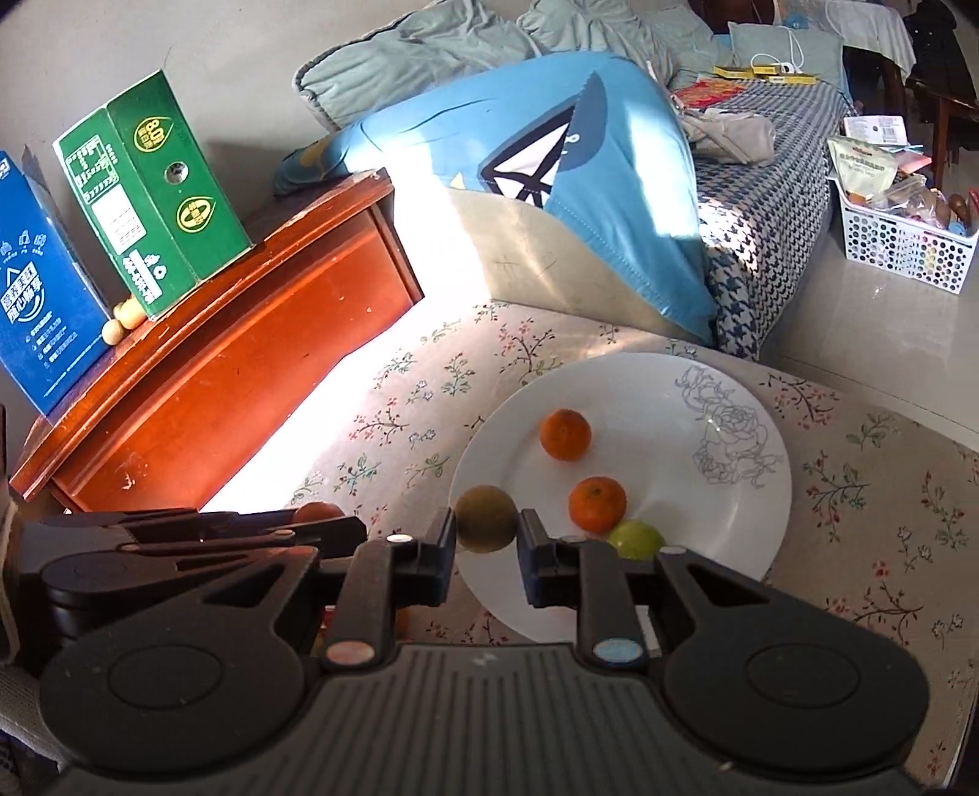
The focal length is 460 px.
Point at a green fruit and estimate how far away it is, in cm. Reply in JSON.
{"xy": [637, 539], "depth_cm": 20.5}
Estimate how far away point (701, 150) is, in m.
0.43
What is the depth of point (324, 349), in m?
0.46
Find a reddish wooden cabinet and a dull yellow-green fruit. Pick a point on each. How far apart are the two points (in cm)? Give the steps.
Reddish wooden cabinet: at (233, 368), depth: about 39.4 cm
Dull yellow-green fruit: at (487, 518), depth: about 13.7 cm
Gap across the image: about 25.4 cm
Depth gap = 39.4 - 13.7 = 25.7 cm
Total distance = sqrt(gap across the image^2 + depth gap^2) = sqrt(25.4^2 + 25.7^2) = 36.1 cm
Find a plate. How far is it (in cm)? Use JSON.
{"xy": [643, 398], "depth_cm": 29.2}
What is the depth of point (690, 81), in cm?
99.5
